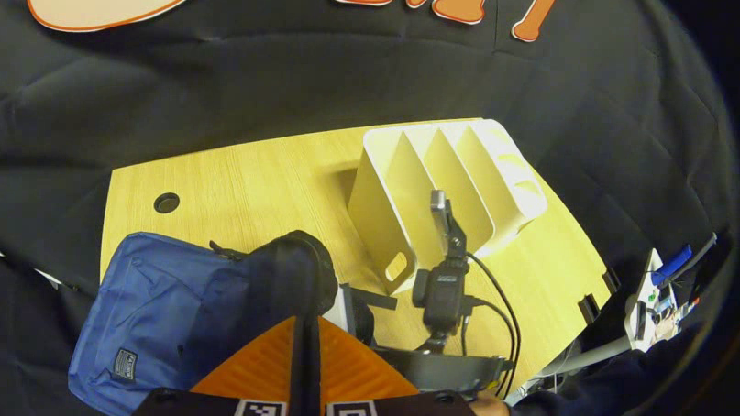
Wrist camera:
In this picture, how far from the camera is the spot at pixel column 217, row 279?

32.9 cm or so.

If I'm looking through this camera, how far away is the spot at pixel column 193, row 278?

Roughly 32.3 cm.

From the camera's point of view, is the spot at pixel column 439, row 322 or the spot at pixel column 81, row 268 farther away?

I think the spot at pixel column 81, row 268.

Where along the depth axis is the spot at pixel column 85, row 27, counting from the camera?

Roughly 18.8 cm.

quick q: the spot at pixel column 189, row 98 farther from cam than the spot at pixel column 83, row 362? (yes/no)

yes

